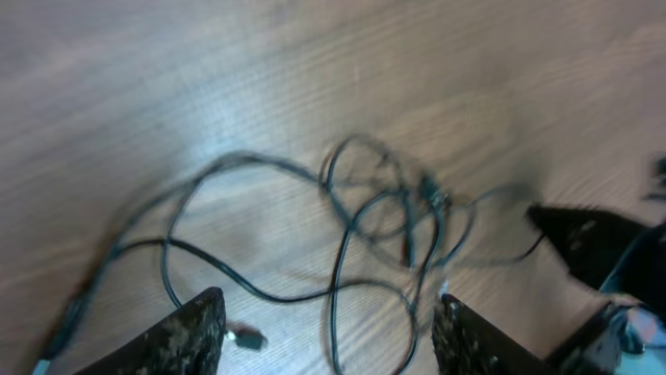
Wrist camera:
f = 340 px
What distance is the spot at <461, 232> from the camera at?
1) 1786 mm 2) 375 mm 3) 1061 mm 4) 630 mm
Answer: 2
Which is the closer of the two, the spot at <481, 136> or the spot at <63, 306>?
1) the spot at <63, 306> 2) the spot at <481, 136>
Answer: 1
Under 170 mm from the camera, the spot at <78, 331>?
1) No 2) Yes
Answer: 1
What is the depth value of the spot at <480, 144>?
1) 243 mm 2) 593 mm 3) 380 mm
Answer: 3
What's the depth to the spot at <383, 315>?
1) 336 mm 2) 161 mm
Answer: 1
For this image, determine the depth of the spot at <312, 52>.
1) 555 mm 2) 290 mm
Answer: 2
